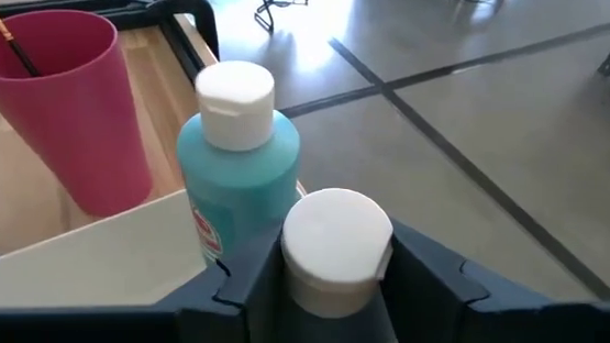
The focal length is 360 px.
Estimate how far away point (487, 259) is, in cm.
124.8
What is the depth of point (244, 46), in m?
2.085
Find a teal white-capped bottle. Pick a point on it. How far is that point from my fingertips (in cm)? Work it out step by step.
Where the fingertips would meet: at (337, 233), depth: about 10.9 cm
Teal white-capped bottle: at (240, 137), depth: about 12.7 cm
Forward = object depth - fingertip depth = 12.7 - 10.9 = 1.8 cm
Right of the fingertips: about -3.3 cm
Down from the fingertips: about -3.1 cm
Straight-line distance = sqrt(forward^2 + right^2 + down^2) = sqrt(1.8^2 + (-3.3)^2 + (-3.1)^2) = 4.9 cm
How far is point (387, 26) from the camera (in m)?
2.360
